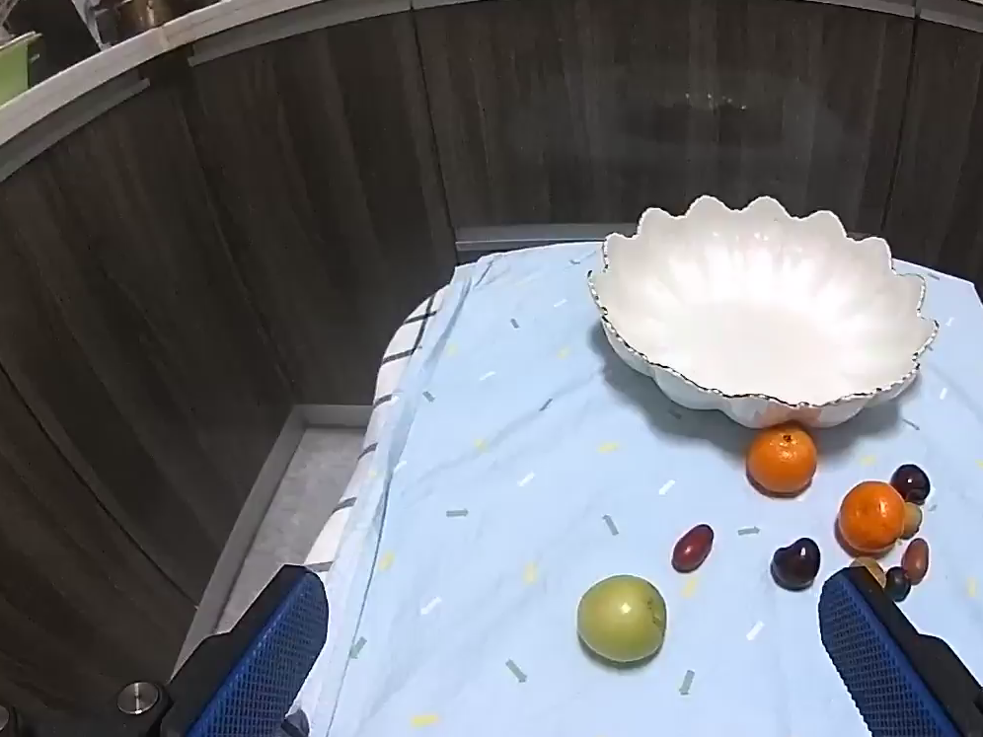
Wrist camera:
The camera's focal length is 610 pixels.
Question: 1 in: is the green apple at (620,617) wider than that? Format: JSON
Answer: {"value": true}

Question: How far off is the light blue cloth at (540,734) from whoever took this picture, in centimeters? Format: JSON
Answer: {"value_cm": 29.0}

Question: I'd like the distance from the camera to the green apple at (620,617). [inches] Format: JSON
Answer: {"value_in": 11.9}

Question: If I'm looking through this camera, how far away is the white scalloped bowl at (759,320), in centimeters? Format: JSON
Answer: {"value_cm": 53.4}

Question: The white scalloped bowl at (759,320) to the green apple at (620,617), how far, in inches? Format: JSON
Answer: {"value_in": 13.1}

